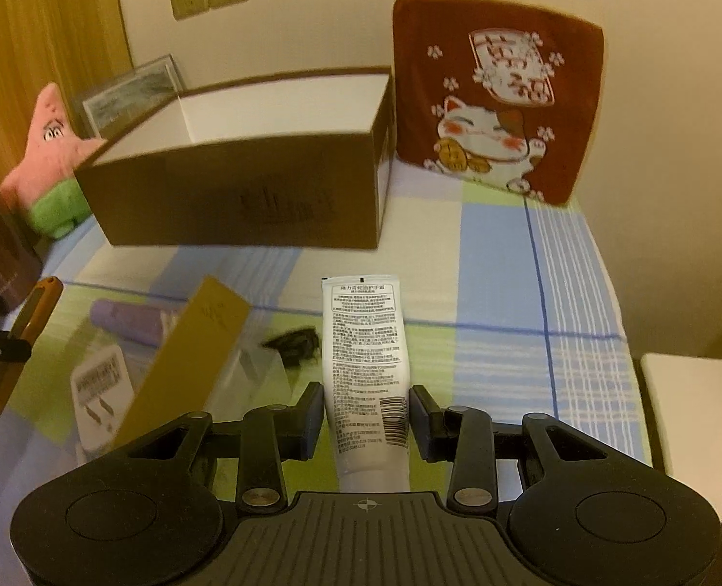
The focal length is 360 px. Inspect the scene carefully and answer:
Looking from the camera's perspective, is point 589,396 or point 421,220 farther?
point 421,220

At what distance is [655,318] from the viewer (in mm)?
816

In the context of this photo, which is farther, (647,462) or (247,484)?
(647,462)

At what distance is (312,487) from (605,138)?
0.732 metres

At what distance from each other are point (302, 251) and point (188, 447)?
28.5 cm

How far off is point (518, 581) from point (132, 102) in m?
0.775

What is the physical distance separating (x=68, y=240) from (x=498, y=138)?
604 millimetres

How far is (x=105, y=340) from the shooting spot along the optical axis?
11.16 inches

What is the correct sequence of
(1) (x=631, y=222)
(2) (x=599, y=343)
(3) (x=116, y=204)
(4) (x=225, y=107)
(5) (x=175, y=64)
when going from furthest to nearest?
(1) (x=631, y=222) → (5) (x=175, y=64) → (4) (x=225, y=107) → (3) (x=116, y=204) → (2) (x=599, y=343)

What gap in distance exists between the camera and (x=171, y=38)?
20.29 inches

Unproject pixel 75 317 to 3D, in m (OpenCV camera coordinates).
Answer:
(-0.314, 0.024, 0.306)

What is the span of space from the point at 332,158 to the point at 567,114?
247 mm

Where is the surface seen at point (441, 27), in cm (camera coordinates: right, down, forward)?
(8.3, -28.2, 30.0)

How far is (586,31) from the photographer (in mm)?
222

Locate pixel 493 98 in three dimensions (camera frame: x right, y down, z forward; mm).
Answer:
(140, -209, 328)

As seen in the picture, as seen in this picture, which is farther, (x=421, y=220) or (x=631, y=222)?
(x=631, y=222)

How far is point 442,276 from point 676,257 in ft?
2.690

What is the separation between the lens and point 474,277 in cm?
30.7

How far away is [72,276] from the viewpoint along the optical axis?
354 mm

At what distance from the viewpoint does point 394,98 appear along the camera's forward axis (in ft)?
1.271

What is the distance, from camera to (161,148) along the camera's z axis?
452 millimetres

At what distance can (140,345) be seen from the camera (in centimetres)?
27.8

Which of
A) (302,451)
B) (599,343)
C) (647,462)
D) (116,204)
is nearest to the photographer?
(302,451)
